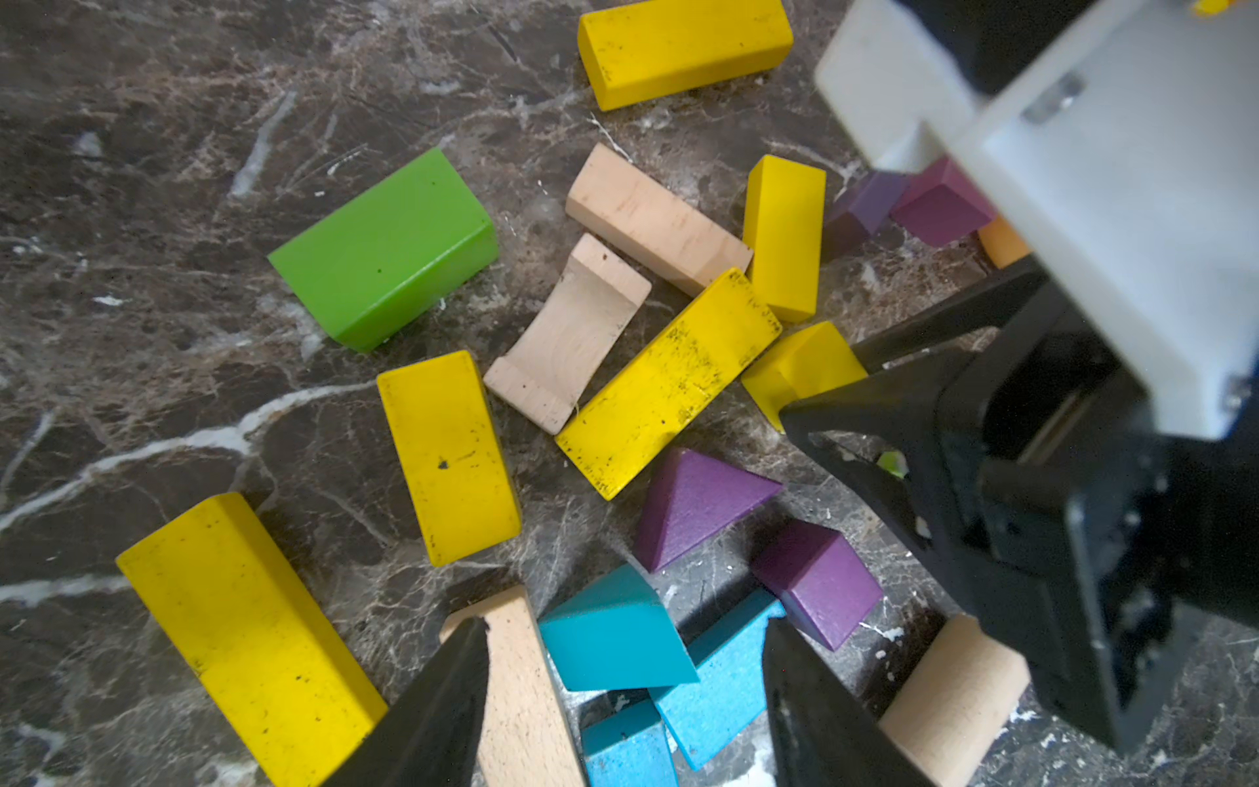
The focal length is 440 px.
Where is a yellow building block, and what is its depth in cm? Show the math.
Location: (446, 456)
Edges: (423, 362), (480, 550)
Size in the image = sqrt((480 - 423)**2 + (550 - 362)**2) = 196 px
Actual size ~ 5.8 cm
Distance from the camera = focal length * actual size / size in the image = 440 * 5.8 / 196 = 13.0 cm
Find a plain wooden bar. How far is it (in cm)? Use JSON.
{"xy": [525, 687], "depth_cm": 14.9}
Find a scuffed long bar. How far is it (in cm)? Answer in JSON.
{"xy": [669, 382], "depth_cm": 16.1}
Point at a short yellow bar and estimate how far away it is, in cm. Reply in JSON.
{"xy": [785, 236], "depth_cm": 18.5}
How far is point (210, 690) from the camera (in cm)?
13.0
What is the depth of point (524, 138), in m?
0.18
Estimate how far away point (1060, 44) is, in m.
0.06
